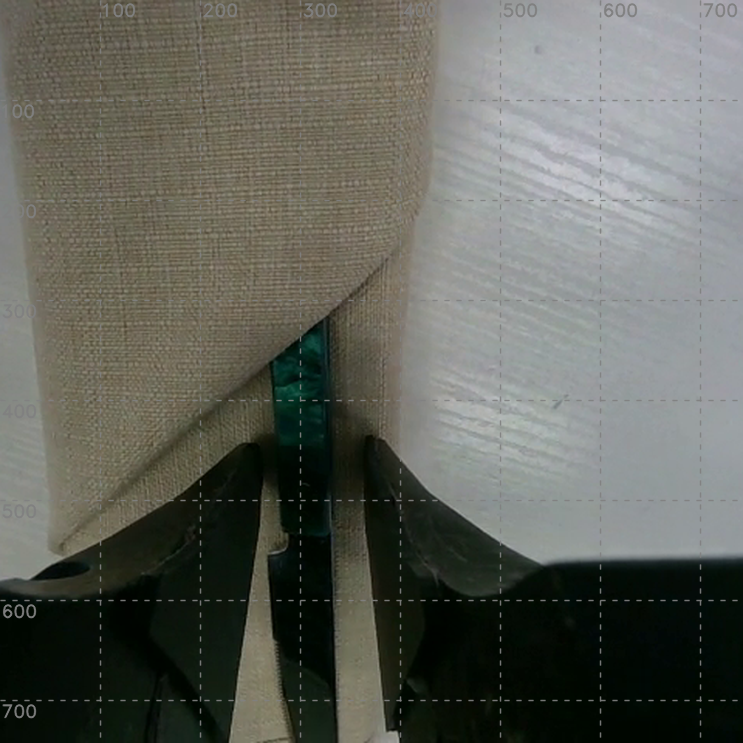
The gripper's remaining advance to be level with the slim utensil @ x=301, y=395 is 0.2 inches.
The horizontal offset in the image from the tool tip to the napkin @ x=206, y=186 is 0.8 inches left.
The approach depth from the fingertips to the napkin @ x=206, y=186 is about 1.1 inches.
